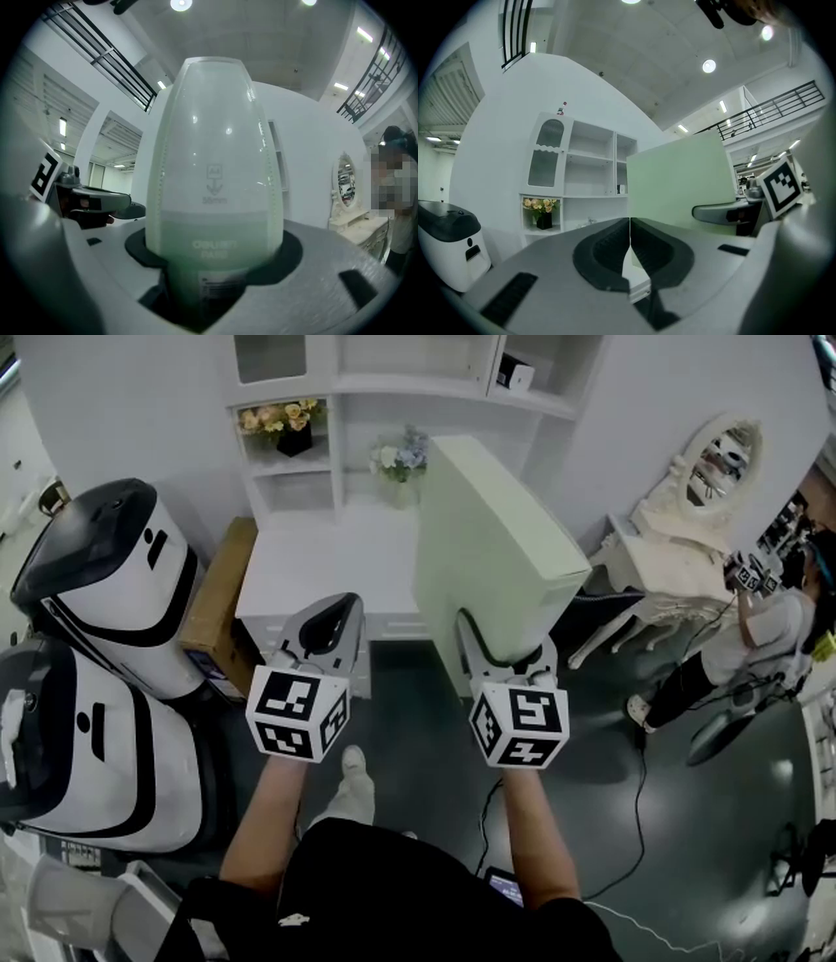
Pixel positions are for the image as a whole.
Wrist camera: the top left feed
Determine whether point (279, 136) is located at a distance greater than 200 cm from the camera. Answer: no
Check: the pale green file box seen at (213, 163) nearer than 3 cm to camera? Answer: no
i need the depth for point (225, 157)
Use a full sentence. Answer: The distance from the camera to point (225, 157) is 7.0 cm.
Relative to the camera, is point (143, 195) nearer than point (229, 167)? Answer: no
